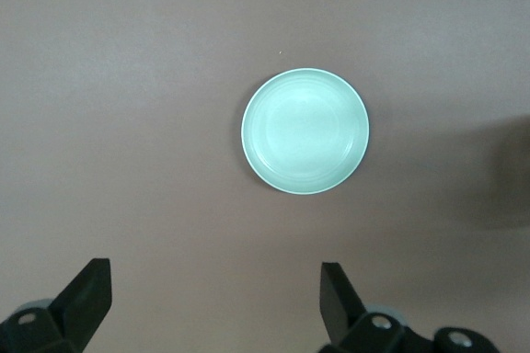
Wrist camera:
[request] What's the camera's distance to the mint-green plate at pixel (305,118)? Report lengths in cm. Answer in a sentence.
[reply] The distance from the camera to the mint-green plate at pixel (305,118) is 53.1cm.
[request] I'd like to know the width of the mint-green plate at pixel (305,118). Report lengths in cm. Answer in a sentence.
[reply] The physical width of the mint-green plate at pixel (305,118) comes out to 18.3cm.
